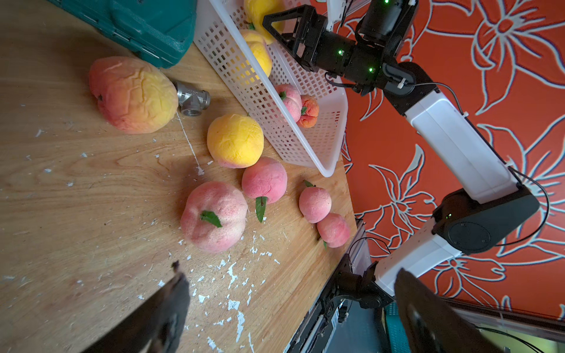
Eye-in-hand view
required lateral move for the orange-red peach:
Left
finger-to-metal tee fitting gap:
27.1 centimeters
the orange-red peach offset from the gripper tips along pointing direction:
14.0 centimeters
